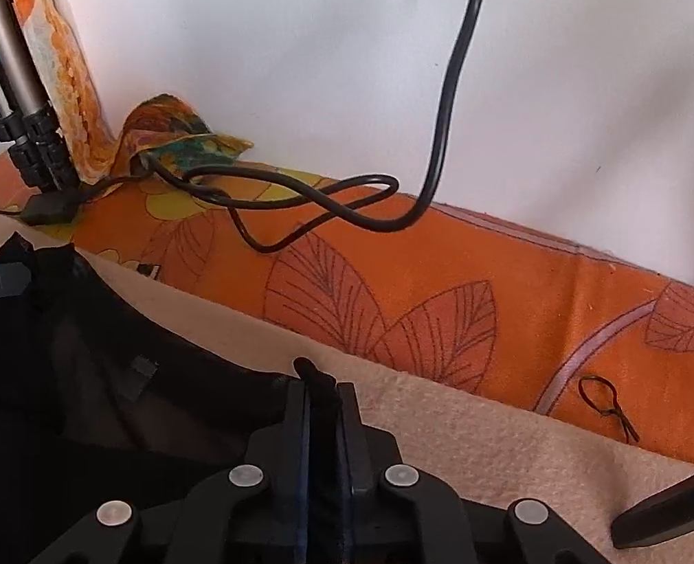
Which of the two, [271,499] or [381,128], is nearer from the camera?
[271,499]

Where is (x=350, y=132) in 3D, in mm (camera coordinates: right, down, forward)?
(3, -75, 202)

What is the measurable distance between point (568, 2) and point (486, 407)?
0.148m

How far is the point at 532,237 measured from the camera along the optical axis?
0.618 feet

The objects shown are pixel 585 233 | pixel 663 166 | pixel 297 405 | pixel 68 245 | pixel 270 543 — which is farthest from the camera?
pixel 68 245

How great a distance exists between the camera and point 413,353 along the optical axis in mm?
158

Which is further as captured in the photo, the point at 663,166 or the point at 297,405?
the point at 663,166

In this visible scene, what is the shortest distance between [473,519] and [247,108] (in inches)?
8.65

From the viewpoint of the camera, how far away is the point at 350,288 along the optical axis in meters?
0.180

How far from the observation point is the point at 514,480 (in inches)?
4.75

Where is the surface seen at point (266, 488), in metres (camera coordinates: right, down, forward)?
(-0.015, 0.041, 0.075)

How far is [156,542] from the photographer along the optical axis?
2.38 inches

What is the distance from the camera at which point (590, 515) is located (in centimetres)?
10.8

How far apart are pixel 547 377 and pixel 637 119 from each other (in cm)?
10.9

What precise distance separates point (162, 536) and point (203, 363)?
101 millimetres

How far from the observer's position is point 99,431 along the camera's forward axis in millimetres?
144

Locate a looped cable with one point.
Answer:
(310,204)

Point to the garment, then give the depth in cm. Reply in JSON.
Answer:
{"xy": [69, 389], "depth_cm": 15.7}

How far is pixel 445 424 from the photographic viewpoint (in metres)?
0.136
